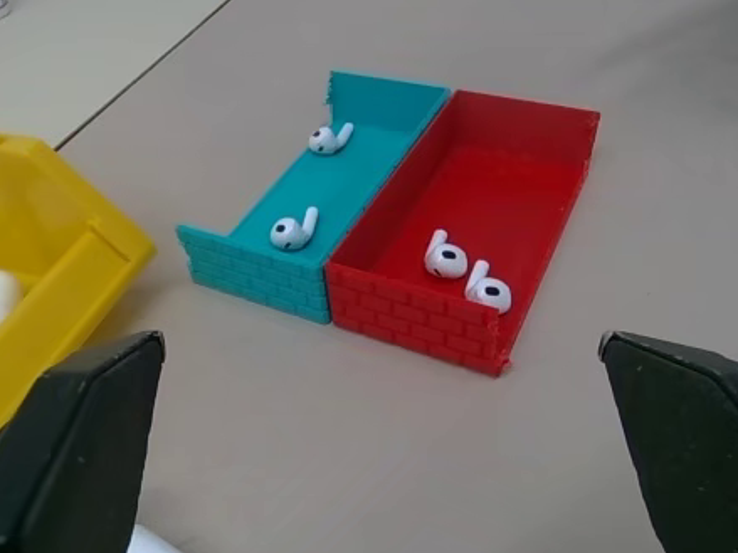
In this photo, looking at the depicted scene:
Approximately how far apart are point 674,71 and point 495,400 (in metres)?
0.264

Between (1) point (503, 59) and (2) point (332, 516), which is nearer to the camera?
(2) point (332, 516)

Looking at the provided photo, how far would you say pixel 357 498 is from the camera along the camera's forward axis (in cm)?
21.9

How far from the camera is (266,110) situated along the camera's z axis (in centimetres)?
40.2

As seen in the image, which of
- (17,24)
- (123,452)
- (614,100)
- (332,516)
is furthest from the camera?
(17,24)

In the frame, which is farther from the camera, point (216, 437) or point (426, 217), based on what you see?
point (426, 217)

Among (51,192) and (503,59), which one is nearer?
(51,192)

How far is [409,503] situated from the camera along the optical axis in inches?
8.50

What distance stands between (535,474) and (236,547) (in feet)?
0.332

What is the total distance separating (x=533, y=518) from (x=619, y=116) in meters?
0.244

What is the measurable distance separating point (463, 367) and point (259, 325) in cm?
8.7

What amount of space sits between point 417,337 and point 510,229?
0.081 meters

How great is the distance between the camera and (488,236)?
305 millimetres

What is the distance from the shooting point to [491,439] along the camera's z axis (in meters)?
0.232

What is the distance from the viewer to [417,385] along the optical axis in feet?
0.826

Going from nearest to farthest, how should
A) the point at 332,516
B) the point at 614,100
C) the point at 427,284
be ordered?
the point at 332,516 < the point at 427,284 < the point at 614,100

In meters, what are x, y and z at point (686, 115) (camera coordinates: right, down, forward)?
(0.168, -0.085, 0.369)

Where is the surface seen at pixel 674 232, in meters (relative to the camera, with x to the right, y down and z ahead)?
(0.134, -0.019, 0.302)

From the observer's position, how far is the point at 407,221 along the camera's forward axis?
0.314m

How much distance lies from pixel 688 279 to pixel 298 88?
0.825ft

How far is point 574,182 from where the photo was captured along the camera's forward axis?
1.083 feet

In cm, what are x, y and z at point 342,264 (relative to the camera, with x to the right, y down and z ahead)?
(-1.1, -0.4, 26.7)

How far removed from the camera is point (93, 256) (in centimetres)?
25.8
